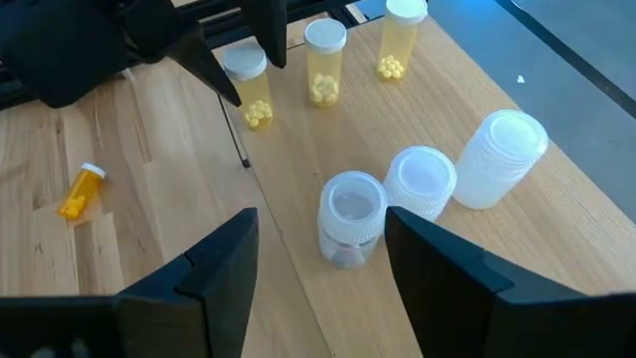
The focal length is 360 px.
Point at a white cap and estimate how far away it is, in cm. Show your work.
Location: (324, 33)
Edges: (304, 36), (346, 36)
Size in the image = 346 - 304 = 42 px
Physical size: about 2.6 cm
Depth = focal length * physical size / size in the image = 360 * 2.6 / 42 = 22.3 cm
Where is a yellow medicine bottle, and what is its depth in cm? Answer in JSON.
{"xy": [408, 9], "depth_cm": 23.3}
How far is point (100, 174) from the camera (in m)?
0.412
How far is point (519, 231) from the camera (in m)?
0.216
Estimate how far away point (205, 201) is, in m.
0.402
